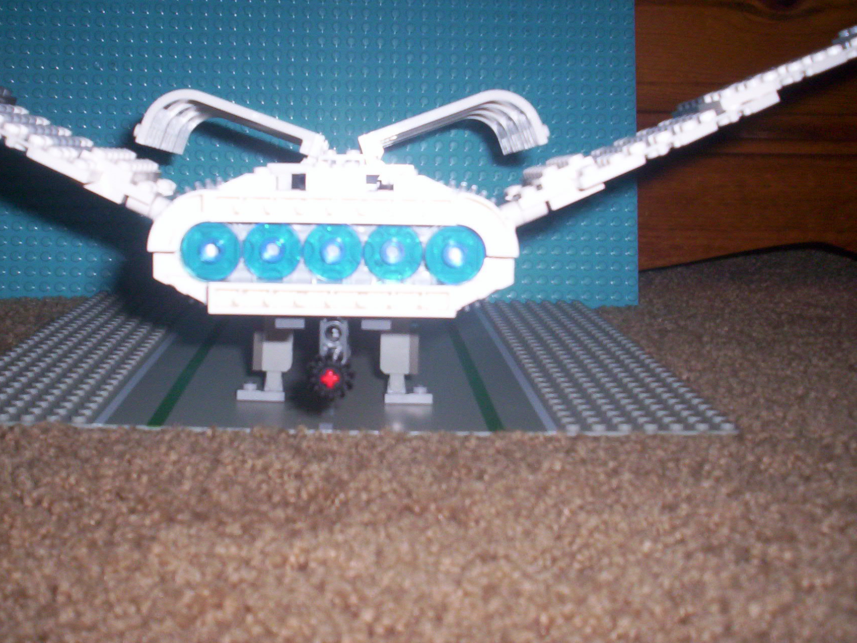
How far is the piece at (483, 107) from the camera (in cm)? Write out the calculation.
Opposite edges: (358, 137), (548, 131)
Physical size ≈ 6.8 cm
Size in the image = sqrt((548 - 358)^2 + (137 - 131)^2) = 190 px
Focal length ≈ 1120 px
Distance from the camera = focal length * physical size / size in the image = 1120 * 6.8 / 190 = 40.1 cm
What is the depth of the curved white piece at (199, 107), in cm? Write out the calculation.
Opposite edges: (133, 134), (325, 138)
Physical size ≈ 6.8 cm
Size in the image = sqrt((325 - 133)^2 + (138 - 134)^2) = 192 px
Distance from the camera = focal length * physical size / size in the image = 1120 * 6.8 / 192 = 39.7 cm
